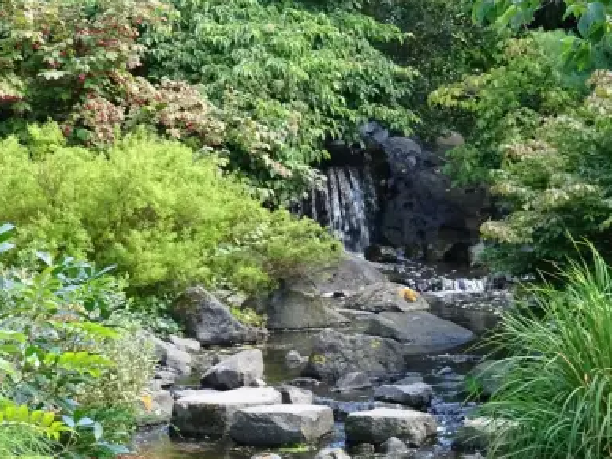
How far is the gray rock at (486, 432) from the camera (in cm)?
908.6
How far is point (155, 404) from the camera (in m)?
10.180
